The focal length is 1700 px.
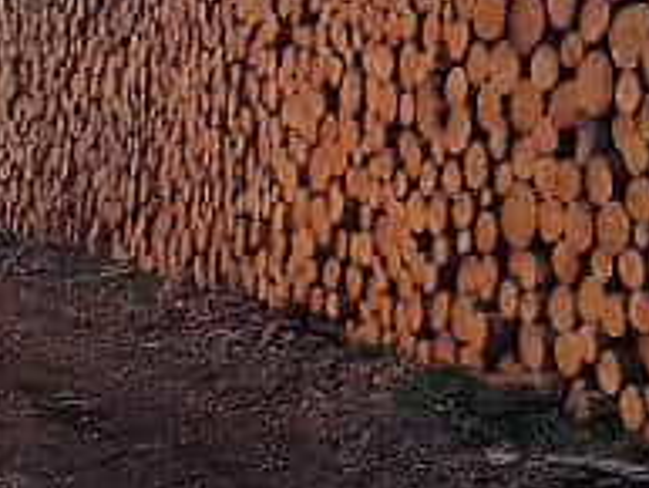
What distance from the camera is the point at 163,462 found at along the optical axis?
8045 mm

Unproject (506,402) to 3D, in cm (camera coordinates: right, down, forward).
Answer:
(83, 73, 823)

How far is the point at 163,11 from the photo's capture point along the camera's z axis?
12734mm

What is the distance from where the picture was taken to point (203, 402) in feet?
30.4

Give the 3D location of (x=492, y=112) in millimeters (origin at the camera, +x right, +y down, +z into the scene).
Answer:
(821, -653, 8603)

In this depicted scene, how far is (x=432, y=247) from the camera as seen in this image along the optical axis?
30.1 feet

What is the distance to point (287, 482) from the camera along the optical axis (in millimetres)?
7771

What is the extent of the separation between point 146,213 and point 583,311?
558cm

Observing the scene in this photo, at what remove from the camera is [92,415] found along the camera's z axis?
8.96 meters

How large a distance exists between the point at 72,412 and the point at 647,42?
3.56m

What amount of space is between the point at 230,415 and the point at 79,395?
0.98 metres

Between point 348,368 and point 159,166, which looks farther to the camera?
point 159,166

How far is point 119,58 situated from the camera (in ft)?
44.9

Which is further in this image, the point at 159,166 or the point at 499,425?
the point at 159,166

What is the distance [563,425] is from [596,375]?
27 centimetres

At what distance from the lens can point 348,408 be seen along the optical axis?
8830 mm

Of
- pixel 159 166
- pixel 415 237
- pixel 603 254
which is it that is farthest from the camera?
pixel 159 166

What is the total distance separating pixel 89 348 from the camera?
424 inches

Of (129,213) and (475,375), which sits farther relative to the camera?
(129,213)

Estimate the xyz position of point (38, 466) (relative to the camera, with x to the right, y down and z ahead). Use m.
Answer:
(-1.33, 1.04, 7.88)

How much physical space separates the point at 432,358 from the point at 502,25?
5.88 feet

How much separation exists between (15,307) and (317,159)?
314cm

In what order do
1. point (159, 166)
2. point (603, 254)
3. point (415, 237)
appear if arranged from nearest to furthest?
1. point (603, 254)
2. point (415, 237)
3. point (159, 166)
